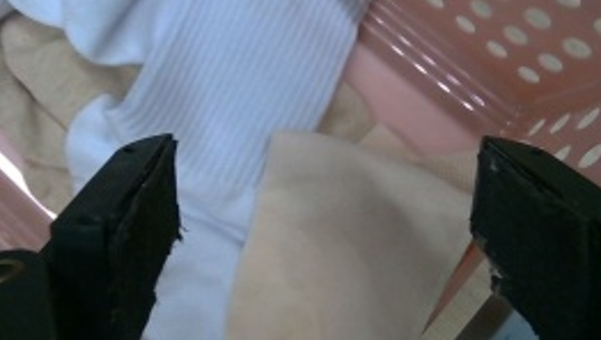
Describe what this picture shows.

Two dark gripper fingers are held over white and beige fabric items lying in a pink plastic basket with holes in its side.

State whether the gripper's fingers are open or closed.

Open, spread apart

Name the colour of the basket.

The basket is pink.

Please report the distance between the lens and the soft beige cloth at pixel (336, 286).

About 6.9 inches

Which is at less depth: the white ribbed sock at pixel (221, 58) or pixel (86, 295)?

Pixel (86, 295)

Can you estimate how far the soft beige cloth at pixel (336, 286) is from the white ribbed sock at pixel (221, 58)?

About 3.6 inches

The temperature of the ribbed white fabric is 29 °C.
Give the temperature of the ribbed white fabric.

The ribbed white fabric is at 29 °C.

